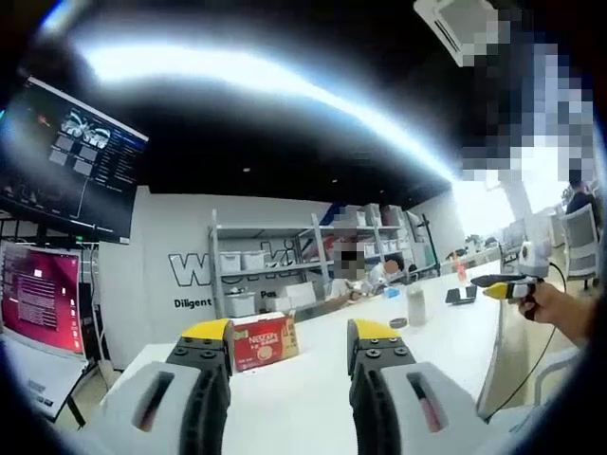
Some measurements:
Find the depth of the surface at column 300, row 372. 19.6 in
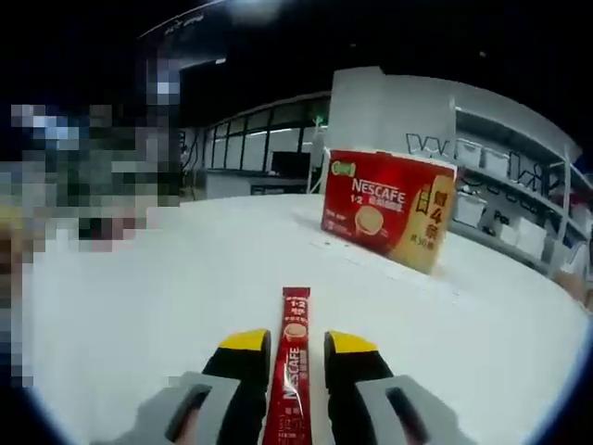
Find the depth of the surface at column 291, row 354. 4.5 in
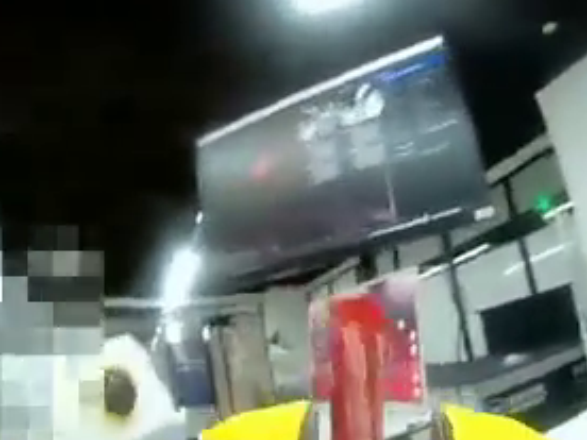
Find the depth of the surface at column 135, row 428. 7.2 in
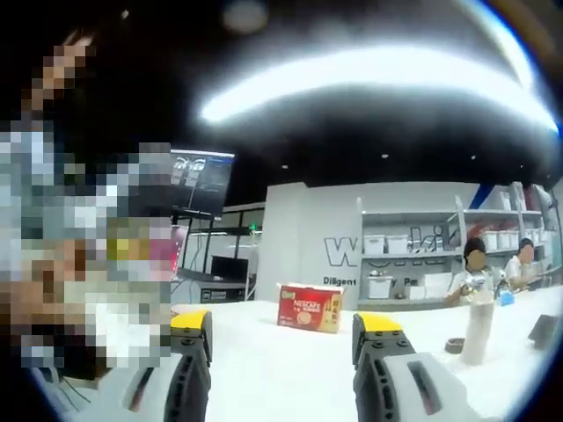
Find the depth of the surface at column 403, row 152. 82.4 in
